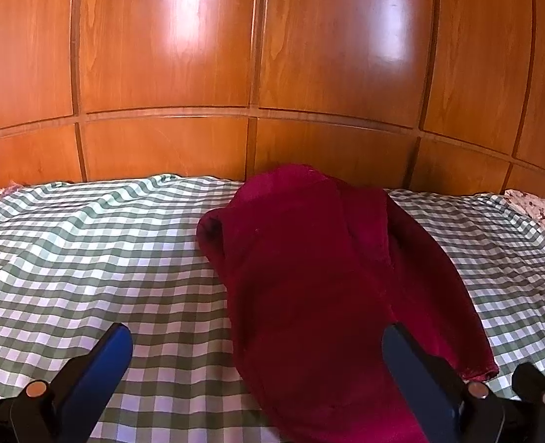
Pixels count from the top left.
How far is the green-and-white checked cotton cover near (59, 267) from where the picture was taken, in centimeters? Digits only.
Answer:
35.0
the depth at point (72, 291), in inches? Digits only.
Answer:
12.2
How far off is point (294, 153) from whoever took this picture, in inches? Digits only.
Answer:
26.2
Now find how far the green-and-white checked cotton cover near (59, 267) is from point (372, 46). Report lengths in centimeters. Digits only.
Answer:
70.3
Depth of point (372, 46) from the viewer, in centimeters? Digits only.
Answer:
54.4
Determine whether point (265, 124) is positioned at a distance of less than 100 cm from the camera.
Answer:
Yes.
